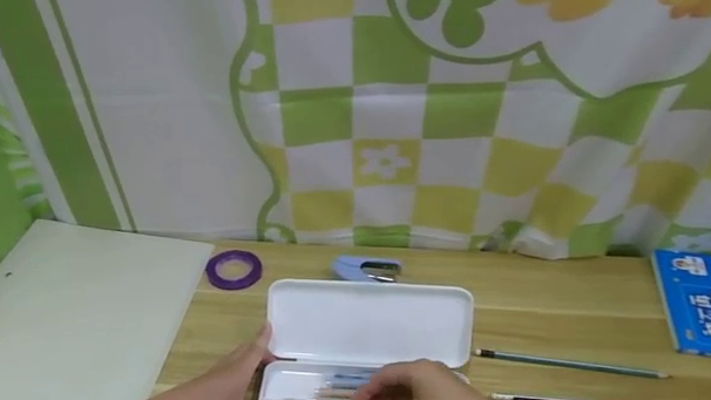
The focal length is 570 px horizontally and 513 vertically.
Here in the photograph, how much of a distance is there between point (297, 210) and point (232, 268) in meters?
0.11

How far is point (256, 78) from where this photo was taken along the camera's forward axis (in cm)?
56.3

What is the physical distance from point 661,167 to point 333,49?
1.268 ft

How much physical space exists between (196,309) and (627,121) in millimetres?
490

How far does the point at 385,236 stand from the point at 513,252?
0.16 metres

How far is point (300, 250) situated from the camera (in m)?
0.74

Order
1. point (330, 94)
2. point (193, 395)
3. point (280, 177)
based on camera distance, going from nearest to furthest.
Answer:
point (193, 395) → point (330, 94) → point (280, 177)

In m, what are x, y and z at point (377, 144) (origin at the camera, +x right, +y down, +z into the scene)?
(0.021, -0.065, 0.628)

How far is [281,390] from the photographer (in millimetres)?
532

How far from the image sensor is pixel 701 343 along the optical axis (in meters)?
0.61

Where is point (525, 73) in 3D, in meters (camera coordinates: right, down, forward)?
(0.155, -0.127, 0.569)

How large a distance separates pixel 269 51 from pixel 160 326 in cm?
34.9

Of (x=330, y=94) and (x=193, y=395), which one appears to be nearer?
(x=193, y=395)

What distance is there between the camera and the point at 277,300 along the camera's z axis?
0.56 metres

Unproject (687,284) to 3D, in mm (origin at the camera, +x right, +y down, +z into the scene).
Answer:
(367, 107, 674)

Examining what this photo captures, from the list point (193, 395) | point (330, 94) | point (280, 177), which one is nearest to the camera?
point (193, 395)

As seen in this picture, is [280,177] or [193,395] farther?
[280,177]

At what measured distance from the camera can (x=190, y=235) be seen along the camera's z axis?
72.9 centimetres

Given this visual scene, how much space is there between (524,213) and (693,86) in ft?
0.68

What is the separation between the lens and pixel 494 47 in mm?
549

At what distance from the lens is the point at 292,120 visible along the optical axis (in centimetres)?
59.6

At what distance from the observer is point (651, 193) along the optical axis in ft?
2.27

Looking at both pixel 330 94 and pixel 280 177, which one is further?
pixel 280 177
